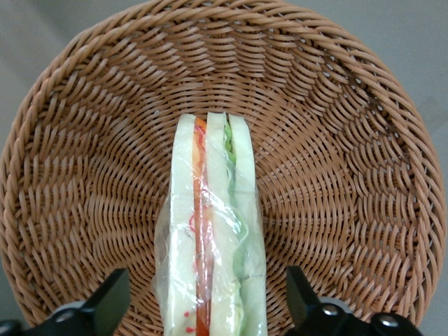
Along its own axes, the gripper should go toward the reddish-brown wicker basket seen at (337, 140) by ten centimetres right and seven centimetres up.
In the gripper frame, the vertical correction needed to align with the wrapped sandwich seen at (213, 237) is two centimetres up.
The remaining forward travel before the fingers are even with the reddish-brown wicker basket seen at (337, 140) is five centimetres.
